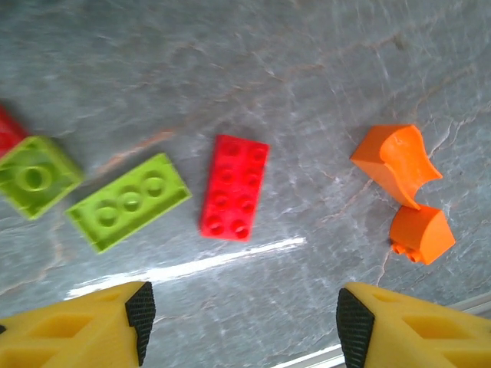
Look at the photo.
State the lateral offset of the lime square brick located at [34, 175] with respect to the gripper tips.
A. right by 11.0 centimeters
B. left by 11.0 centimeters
B.
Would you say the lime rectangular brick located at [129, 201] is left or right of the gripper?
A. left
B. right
A.
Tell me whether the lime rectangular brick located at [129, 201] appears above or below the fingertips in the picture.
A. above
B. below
A.
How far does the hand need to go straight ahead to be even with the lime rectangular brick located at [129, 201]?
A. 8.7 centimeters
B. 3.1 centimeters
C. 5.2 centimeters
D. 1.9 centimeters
A.
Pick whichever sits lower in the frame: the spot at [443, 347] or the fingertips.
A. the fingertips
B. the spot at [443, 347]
B.
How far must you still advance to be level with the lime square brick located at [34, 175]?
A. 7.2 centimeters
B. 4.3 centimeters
A.
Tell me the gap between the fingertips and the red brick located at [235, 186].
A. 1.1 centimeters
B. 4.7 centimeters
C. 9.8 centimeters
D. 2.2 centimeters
C.
